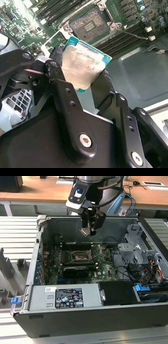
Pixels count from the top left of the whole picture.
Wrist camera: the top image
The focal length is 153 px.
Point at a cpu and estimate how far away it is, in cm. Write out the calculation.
Location: (80, 66)
Opposite edges: (62, 55), (98, 75)
Apparent size = √((98 - 62)² + (75 - 55)²) = 41 px
True size ≈ 4.0 cm
Distance from the camera = focal length × true size / apparent size = 153 × 4.0 / 41 = 14.9 cm
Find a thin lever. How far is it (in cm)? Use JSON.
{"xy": [135, 35], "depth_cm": 29.0}
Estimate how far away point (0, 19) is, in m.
0.278
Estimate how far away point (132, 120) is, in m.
0.093
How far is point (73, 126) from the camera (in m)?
0.065
